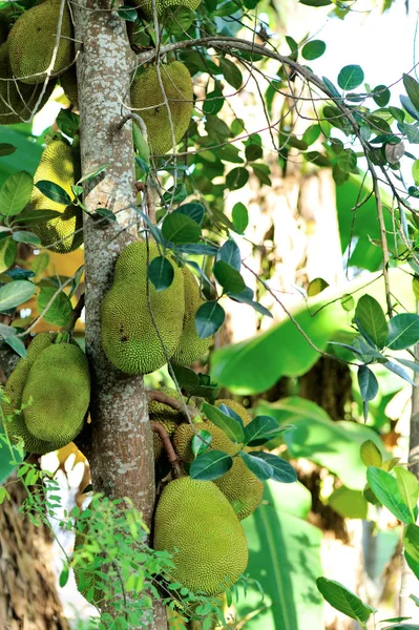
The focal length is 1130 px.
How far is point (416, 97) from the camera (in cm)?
290.7
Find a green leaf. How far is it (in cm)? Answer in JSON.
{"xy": [389, 494], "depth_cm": 267.6}
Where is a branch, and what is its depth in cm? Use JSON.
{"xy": [167, 447], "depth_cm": 294.0}
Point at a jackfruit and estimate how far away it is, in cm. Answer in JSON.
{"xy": [135, 315], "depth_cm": 267.1}
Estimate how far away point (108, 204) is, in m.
2.835
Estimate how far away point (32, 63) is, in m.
3.003
